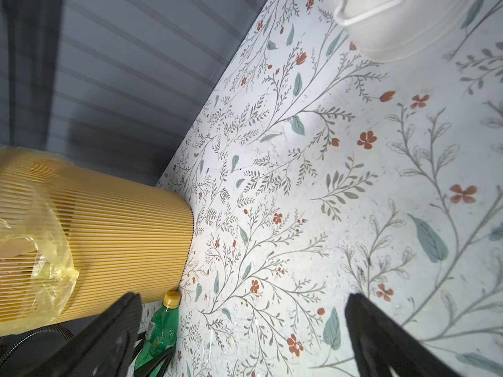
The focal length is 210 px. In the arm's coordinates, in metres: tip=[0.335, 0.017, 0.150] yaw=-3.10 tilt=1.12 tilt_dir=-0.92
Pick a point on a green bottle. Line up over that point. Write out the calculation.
Green bottle: at (161, 326)
Spot straight below the gripper: (367, 287)
Offset right in the picture ≈ -0.382 m
Offset up in the picture ≈ -0.079 m
Picture right, in the arm's axes = (cos(yaw), sin(yaw)) = (cos(-3.10), sin(-3.10)) = (-0.999, -0.042)
Picture up, in the arm's axes = (-sin(yaw), cos(yaw)) = (0.042, -0.999)
Move = offset right × picture right + offset up × picture up = -0.382 × (-0.999, -0.042) + (-0.079) × (0.042, -0.999) = (0.378, 0.095) m
Target = tip + move = (0.335, 0.017) + (0.378, 0.095) = (0.713, 0.112) m
Length of the move = √(0.378² + 0.095²) = 0.390 m
Lined up before moving (within 0.02 m)? 0.390 ≥ 0.02, so no
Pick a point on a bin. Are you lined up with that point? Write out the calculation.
Bin: at (99, 234)
Spot straight below the gripper: (367, 287)
Offset right in the picture ≈ -0.310 m
Offset up in the picture ≈ 0.063 m
Picture right, in the arm's axes = (cos(yaw), sin(yaw)) = (cos(-3.10), sin(-3.10)) = (-0.999, -0.042)
Picture up, in the arm's axes = (-sin(yaw), cos(yaw)) = (0.042, -0.999)
Move = offset right × picture right + offset up × picture up = -0.310 × (-0.999, -0.042) + 0.063 × (0.042, -0.999) = (0.312, -0.050) m
Target = tip + move = (0.335, 0.017) + (0.312, -0.050) = (0.647, -0.033) m
Length of the move = √(0.312² + (-0.050)²) = 0.316 m
Lined up (within 0.02 m)? 0.316 ≥ 0.02, so no
